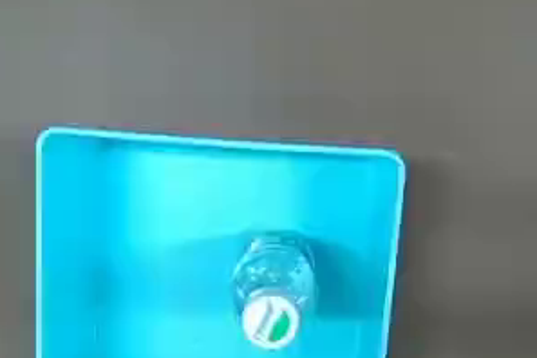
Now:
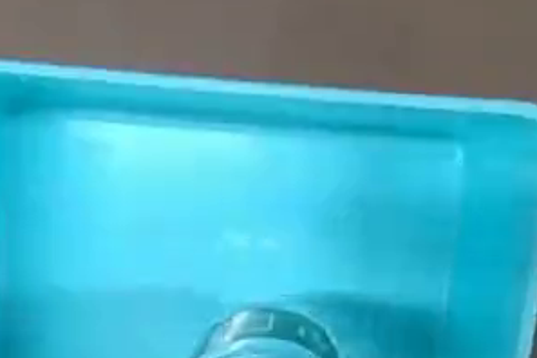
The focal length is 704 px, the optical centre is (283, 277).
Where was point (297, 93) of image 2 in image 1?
[270, 146]
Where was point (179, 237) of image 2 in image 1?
[205, 221]
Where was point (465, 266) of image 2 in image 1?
[373, 235]
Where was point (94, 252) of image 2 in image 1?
[154, 231]
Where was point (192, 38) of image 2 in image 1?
[211, 102]
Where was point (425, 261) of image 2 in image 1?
[353, 232]
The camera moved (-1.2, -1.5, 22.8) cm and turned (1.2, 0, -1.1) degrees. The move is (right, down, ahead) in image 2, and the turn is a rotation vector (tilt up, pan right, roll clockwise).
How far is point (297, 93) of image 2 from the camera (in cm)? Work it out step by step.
Same point in image 1: (270, 146)
Lens distortion: small
Corrected for the turn = (270, 146) rotated by (-1.2, 0, 1.1) degrees = (272, 161)
Parallax in y = 161 - 93 = 68 px
Pixels from centre = 161 - 277 = -116 px
Depth = (focal length · move down - pixels from centre · move ahead) / parallax = (704 · (-1.5) - (-116) · 22.8) / 68 = (-1056 - (-2644.8)) / 68 = 1588.8 / 68 = 23.4 cm
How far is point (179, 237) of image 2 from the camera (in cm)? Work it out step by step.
Same point in image 1: (205, 221)
Lens distortion: small
Corrected for the turn = (205, 221) rotated by (-1.2, 0, 1.1) degrees = (206, 234)
Parallax in x = 206 - 179 = 27 px
Pixels from centre = 206 - 283 = -77 px
Depth = (focal length · move right - pixels from centre · move ahead) / parallax = (704 · (-1.2) - (-77) · 22.8) / 27 = (-844.8 - (-1755.6)) / 27 = 910.8 / 27 = 33.7 cm
